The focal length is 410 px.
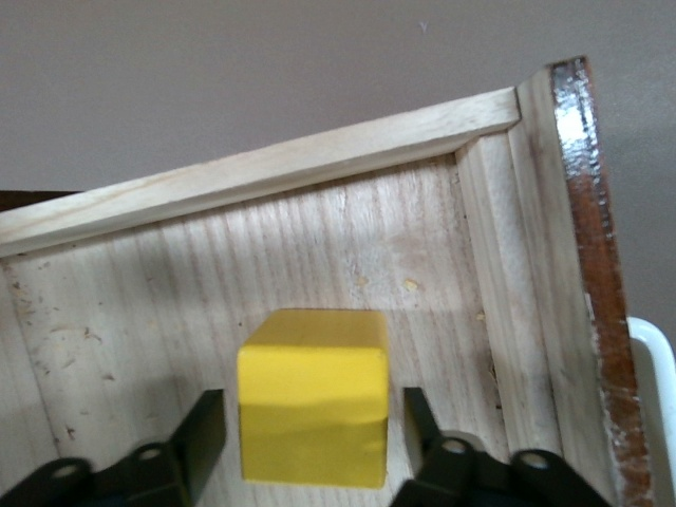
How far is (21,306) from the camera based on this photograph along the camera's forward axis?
0.212m

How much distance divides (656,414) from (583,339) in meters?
0.054

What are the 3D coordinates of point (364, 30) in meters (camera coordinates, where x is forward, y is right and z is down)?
(0.263, 0.016, -0.146)

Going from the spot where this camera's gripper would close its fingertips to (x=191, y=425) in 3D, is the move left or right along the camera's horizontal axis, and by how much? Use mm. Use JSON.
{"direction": "left", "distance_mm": 36}

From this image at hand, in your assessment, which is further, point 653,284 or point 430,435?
point 653,284

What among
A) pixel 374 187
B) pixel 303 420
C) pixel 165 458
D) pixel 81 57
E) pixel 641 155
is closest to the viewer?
pixel 165 458

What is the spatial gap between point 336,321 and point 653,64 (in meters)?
0.238

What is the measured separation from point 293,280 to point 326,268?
17 mm

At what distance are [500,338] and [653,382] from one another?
50 mm

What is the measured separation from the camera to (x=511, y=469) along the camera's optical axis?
10.4 centimetres

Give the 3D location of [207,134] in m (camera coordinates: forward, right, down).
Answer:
(0.297, -0.097, -0.088)

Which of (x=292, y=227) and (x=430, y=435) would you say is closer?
(x=430, y=435)

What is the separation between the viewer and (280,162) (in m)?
0.130

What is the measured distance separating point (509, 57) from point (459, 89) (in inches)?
1.33

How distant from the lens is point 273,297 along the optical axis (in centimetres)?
19.3

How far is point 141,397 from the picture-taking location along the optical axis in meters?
0.209

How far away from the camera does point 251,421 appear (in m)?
0.139

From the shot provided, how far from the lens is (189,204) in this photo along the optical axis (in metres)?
0.156

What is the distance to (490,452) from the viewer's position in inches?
7.31

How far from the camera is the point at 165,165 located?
30.8 centimetres

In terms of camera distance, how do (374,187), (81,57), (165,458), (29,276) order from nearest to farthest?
(165,458) < (374,187) < (29,276) < (81,57)

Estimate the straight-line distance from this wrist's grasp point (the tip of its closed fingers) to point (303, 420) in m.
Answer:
0.028

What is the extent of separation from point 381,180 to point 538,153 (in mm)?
76

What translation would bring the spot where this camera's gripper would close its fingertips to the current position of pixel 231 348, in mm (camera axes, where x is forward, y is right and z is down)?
(34, -42, -15)

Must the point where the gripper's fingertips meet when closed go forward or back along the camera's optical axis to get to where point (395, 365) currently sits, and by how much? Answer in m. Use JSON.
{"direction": "forward", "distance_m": 0.025}

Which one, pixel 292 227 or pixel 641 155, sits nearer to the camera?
pixel 292 227

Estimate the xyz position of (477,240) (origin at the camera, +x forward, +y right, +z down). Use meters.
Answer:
(0.167, 0.056, -0.006)
